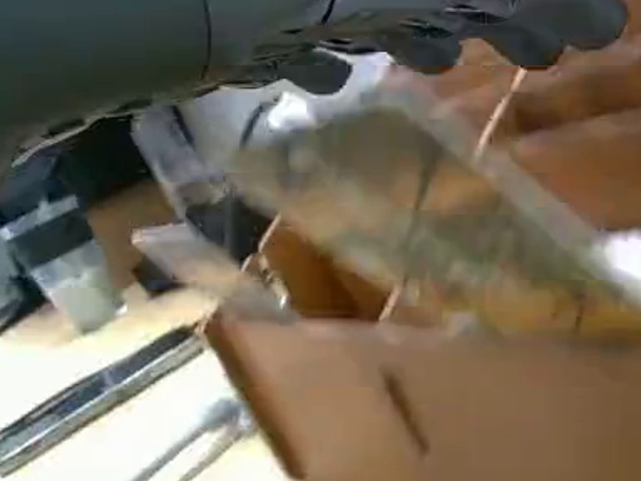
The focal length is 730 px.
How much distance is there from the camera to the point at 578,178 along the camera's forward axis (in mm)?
181

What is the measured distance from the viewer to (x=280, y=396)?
0.825 feet

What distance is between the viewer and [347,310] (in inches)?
11.68

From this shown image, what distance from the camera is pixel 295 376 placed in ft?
0.75

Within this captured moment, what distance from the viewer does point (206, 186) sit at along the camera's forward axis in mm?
1014

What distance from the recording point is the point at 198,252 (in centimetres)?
22.8

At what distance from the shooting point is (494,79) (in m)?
0.24

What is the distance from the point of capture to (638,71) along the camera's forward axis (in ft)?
0.59
